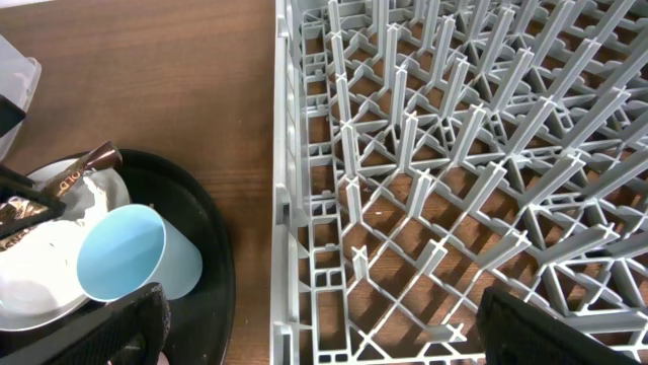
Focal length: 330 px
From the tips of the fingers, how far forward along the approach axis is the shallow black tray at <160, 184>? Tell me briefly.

Looks like 27.3 cm.

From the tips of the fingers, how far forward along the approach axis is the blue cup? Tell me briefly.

Looks like 17.6 cm.

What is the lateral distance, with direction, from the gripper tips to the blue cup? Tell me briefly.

Probably 17.4 cm left.

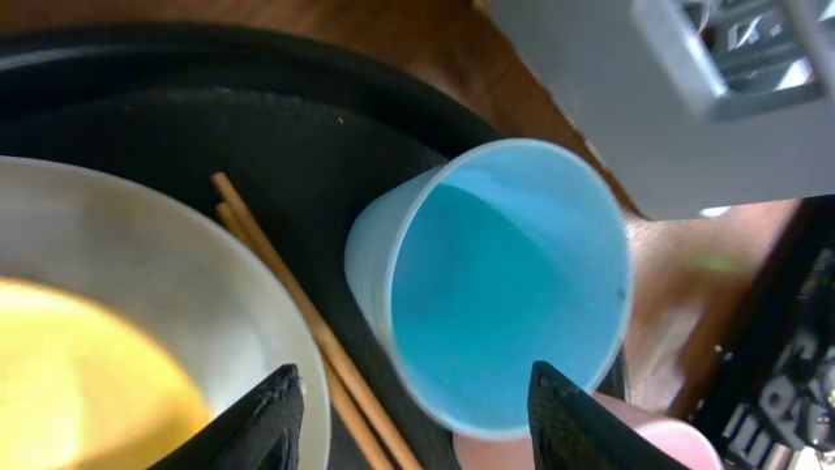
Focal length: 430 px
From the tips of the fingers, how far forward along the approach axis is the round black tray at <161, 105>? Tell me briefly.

Looks like 8.4 cm.

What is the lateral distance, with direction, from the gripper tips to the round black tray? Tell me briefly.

Probably 9.1 cm left.

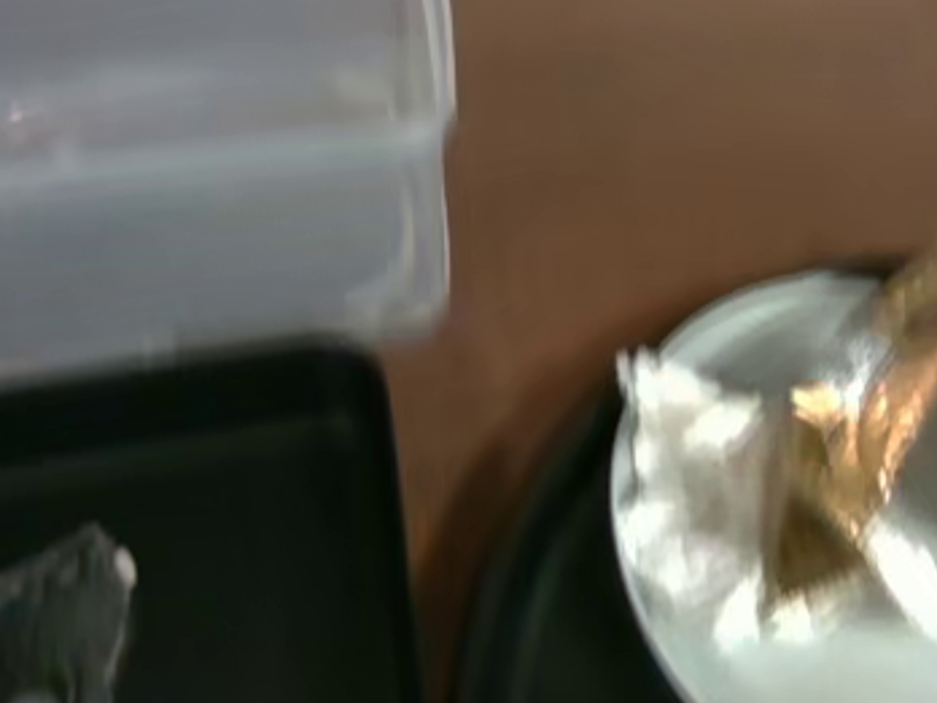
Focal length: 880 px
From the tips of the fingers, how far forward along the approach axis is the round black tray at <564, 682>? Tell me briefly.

Looks like 10.8 cm.

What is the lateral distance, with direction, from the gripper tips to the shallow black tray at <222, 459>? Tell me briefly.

Probably 11.8 cm left.

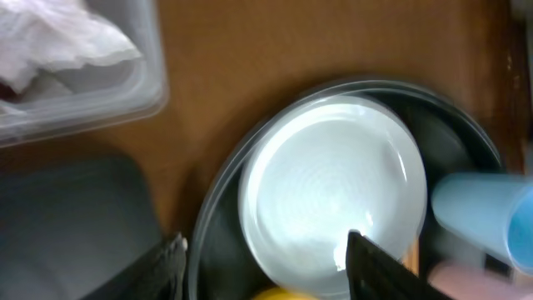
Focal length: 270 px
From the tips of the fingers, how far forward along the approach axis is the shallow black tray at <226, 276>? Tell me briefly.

Looks like 10.4 cm.

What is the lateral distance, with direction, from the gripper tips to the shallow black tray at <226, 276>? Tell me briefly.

Probably 3.7 cm left.

